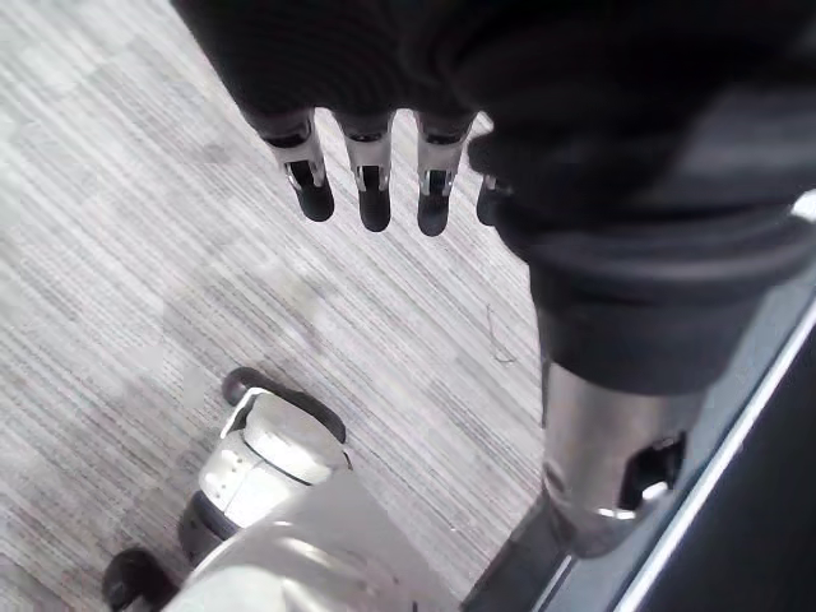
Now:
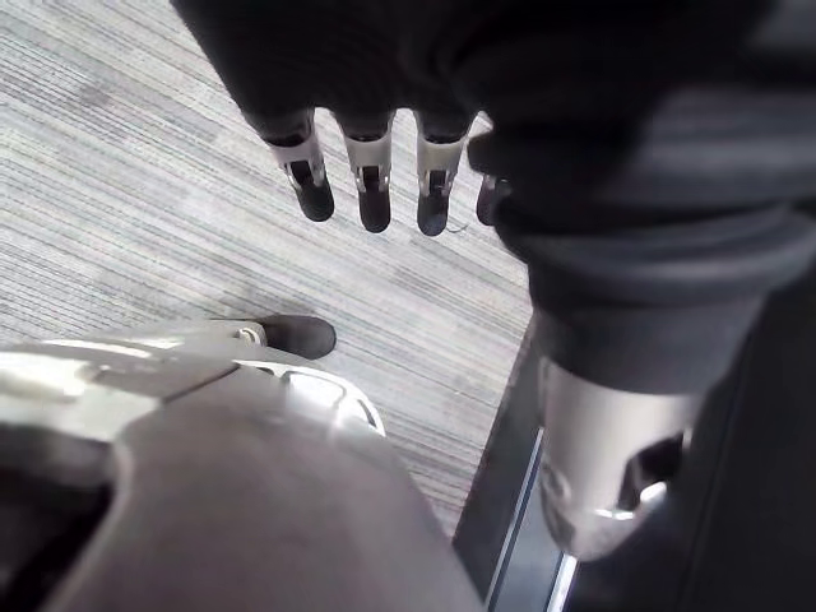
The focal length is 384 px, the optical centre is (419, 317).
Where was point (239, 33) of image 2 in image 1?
on the gripper
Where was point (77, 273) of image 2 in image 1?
[145, 303]
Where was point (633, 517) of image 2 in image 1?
on the gripper
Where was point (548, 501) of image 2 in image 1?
on the gripper
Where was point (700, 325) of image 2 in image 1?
on the gripper
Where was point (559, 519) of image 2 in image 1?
on the gripper
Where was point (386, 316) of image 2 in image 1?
[407, 425]
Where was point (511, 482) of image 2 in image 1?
out of view
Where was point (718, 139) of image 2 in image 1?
on the gripper
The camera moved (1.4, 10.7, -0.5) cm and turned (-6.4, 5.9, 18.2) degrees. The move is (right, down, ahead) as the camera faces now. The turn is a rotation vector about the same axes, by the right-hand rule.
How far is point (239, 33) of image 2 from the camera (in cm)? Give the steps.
In image 1: it moves with the camera, so can't triangulate
Depth by eye ~ 7.1 cm
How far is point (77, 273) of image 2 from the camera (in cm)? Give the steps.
In image 1: (145, 303)
Lens distortion: small
Corrected for the turn = (145, 303) rotated by (6.4, -5.9, -18.2) degrees = (85, 358)
Parallax in y = 358 - 273 = 85 px
Pixels from centre = 358 - 317 = 41 px
Depth = (focal length * move down - pixels from centre * move ahead) / parallax = (384 * 10.7 - 41 * (-0.5)) / 85 = (4108.8 - (-20.5)) / 85 = 4129.3 / 85 = 48.6 cm
